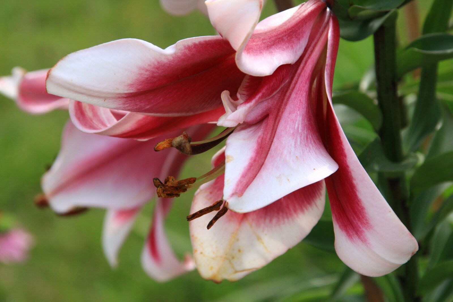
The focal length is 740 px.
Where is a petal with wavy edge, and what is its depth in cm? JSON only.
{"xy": [360, 200], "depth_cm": 33.5}
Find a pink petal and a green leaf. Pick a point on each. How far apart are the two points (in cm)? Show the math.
Pink petal: pixel (148, 76), depth ≈ 35.1 cm
Green leaf: pixel (423, 111), depth ≈ 47.0 cm
Gap across the image ≈ 16.3 cm
Depth gap = 47.0 - 35.1 = 11.9 cm
Straight-line distance = √(gap across the image² + depth gap²) = √(16.3² + 11.9²) = 20.2 cm
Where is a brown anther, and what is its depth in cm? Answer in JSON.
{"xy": [172, 186], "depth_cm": 38.3}
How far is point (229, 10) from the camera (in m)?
0.325
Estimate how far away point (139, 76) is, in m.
0.349
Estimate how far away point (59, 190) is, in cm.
52.6
